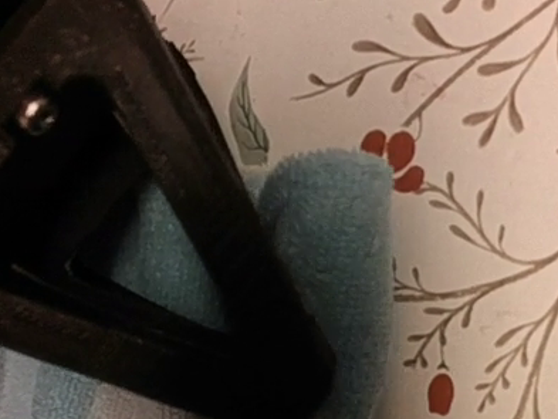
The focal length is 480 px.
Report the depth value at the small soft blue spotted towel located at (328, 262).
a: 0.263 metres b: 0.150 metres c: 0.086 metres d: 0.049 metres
c
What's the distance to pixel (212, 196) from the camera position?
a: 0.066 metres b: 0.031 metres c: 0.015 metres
a
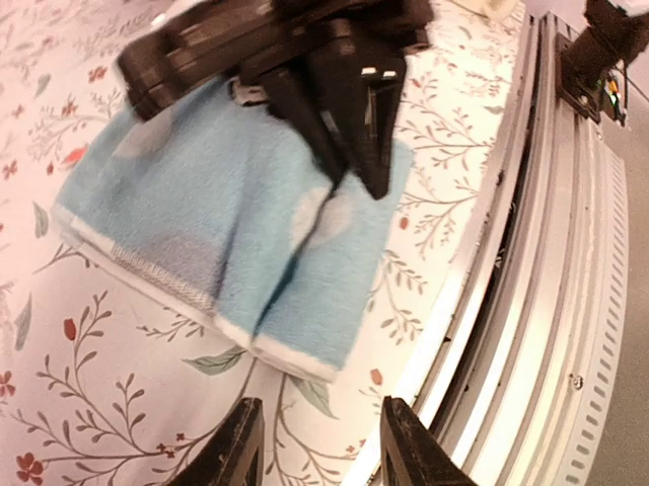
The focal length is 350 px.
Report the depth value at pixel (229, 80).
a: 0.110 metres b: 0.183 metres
b
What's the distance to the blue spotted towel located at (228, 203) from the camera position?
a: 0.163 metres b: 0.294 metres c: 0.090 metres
a
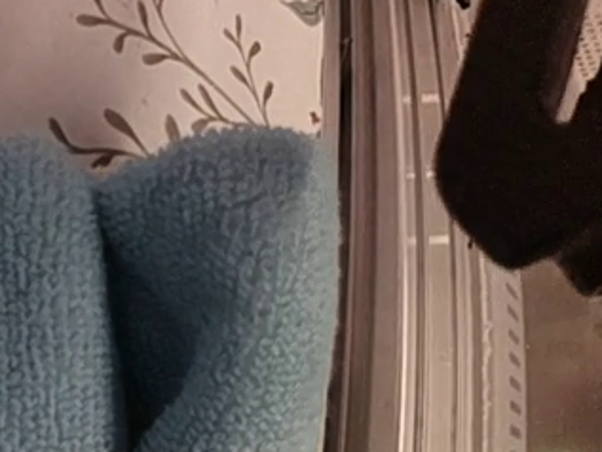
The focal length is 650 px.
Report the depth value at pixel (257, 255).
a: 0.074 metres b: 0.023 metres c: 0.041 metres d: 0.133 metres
a
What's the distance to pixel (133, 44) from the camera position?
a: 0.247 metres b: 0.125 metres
b
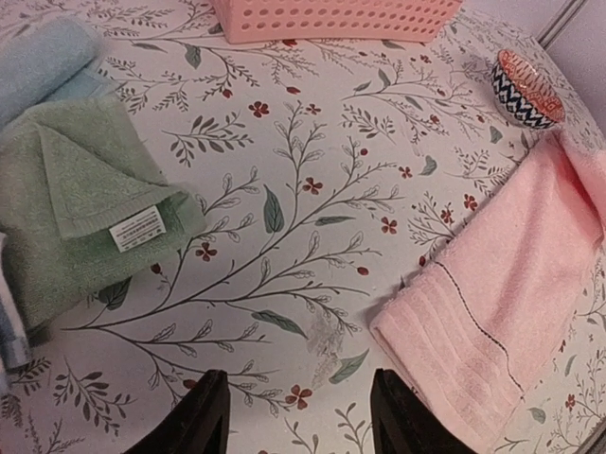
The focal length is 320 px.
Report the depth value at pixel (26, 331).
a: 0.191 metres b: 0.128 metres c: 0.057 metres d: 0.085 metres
b
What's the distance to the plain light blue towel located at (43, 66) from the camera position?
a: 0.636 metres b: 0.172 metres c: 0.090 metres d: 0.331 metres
b
